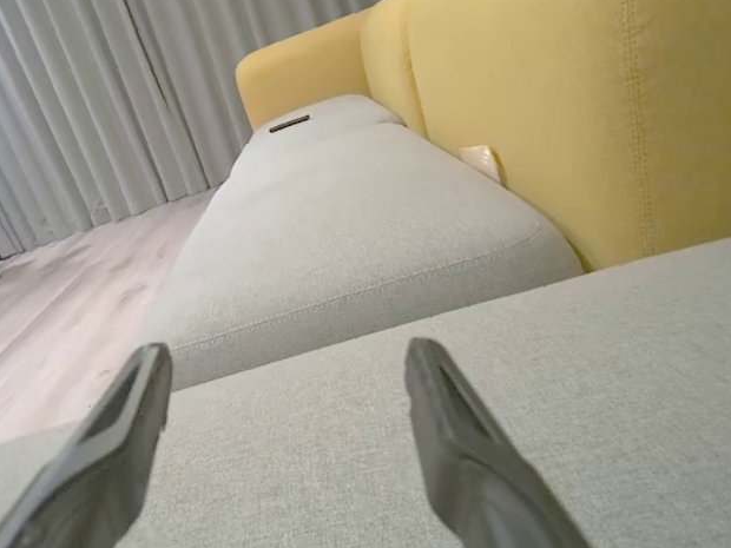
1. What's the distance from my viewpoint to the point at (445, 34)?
116.9 centimetres
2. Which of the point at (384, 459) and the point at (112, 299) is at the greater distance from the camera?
the point at (112, 299)
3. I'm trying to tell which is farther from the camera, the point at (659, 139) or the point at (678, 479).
the point at (659, 139)
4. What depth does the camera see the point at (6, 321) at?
231.4 centimetres
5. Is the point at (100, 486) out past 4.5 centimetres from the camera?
yes
